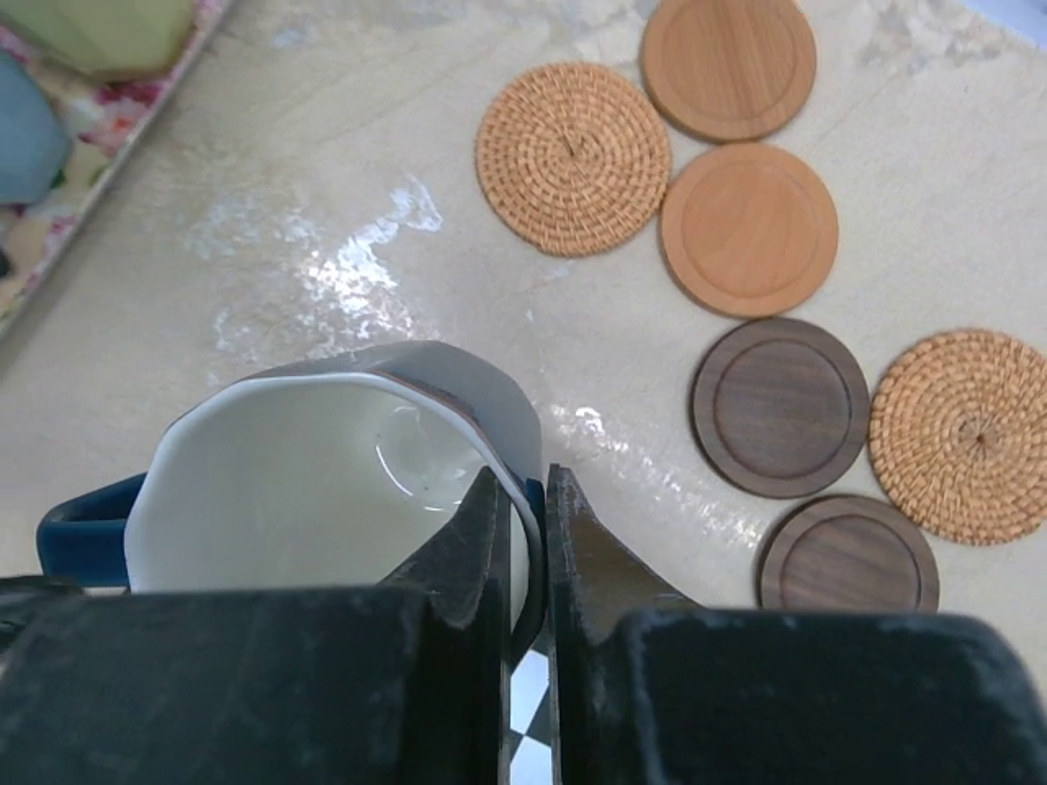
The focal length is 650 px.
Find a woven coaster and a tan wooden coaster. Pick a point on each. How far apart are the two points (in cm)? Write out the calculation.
Woven coaster: at (957, 432), depth ~ 32.0 cm
Tan wooden coaster: at (728, 64), depth ~ 32.7 cm
Gap across the image ~ 22.0 cm
Depth gap = 32.7 - 32.0 = 0.7 cm
Distance = sqrt(gap across the image**2 + depth gap**2) = sqrt(22.0**2 + 0.7**2) = 22.0 cm
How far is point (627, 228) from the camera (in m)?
0.323
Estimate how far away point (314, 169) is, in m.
0.327
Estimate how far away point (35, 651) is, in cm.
3.2
